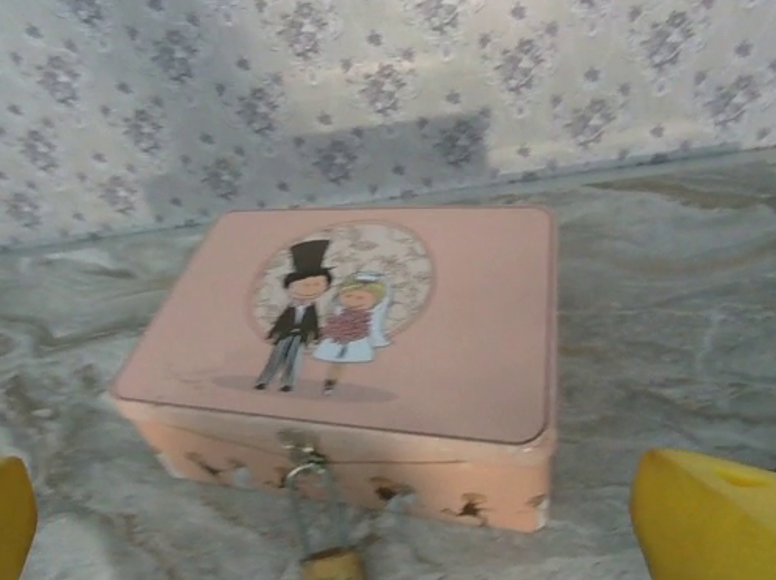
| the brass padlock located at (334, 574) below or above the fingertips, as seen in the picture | below |
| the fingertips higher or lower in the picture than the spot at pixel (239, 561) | higher |
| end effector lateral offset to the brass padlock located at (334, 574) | right: 0.4 centimetres |
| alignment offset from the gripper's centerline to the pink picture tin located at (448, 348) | right: 6.3 centimetres; down: 10.9 centimetres |
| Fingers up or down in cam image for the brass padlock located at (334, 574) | down |
